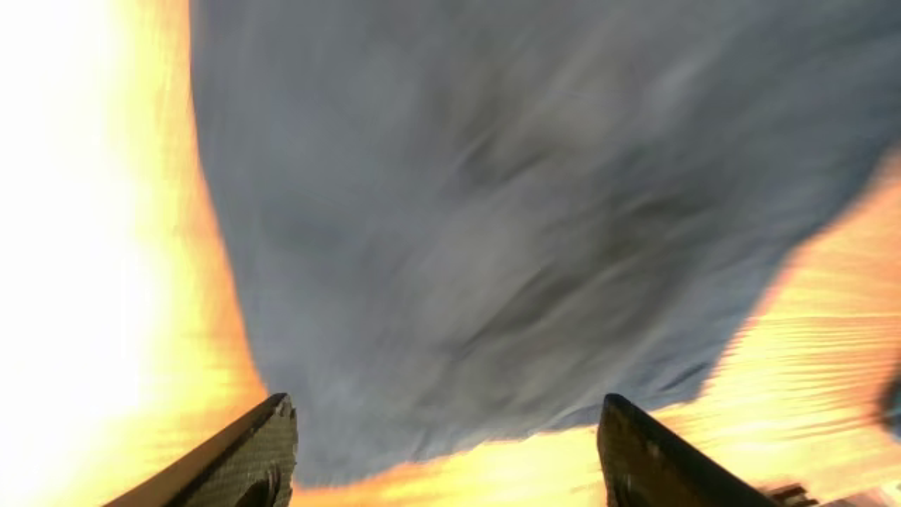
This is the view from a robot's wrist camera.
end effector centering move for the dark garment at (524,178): right 1.1in and up 0.9in
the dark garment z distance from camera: 6.8in
